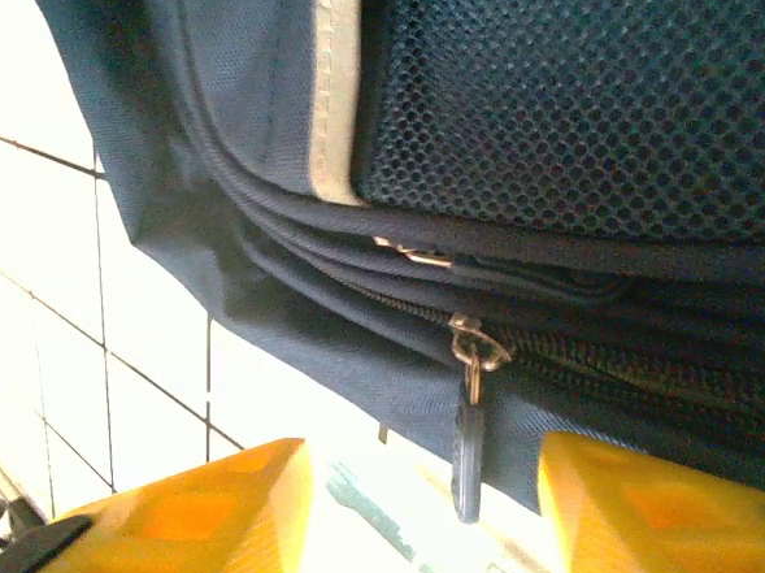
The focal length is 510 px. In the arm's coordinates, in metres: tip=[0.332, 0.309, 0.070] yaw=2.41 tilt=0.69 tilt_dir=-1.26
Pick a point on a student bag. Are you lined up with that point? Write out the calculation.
Student bag: pixel (582, 86)
Going straight down, the gripper lands at: (457, 437)
Offset right in the picture ~ 0.026 m
Offset up in the picture ~ 0.062 m
Picture right, in the arm's axes = (cos(yaw), sin(yaw)) = (cos(2.41), sin(2.41)) = (-0.744, 0.668)
Picture up, in the arm's axes = (-sin(yaw), cos(yaw)) = (-0.668, -0.744)
Move = offset right * picture right + offset up * picture up = 0.026 * (-0.744, 0.668) + 0.062 * (-0.668, -0.744) = (-0.061, -0.029) m
Target = tip + move = (0.332, 0.309) + (-0.061, -0.029) = (0.271, 0.280) m
Distance to move = sqrt((-0.061)**2 + (-0.029)**2) = 0.068 m
Lined up (within 0.02 m)? 0.068 >= 0.02, so no
